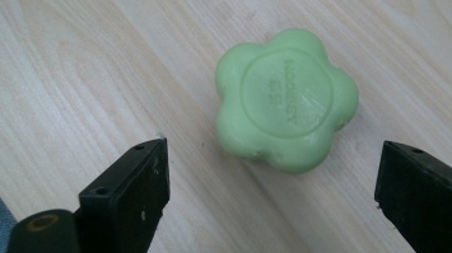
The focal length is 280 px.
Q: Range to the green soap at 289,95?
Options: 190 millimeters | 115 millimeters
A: 115 millimeters
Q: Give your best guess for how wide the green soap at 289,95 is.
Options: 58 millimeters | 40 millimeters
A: 58 millimeters
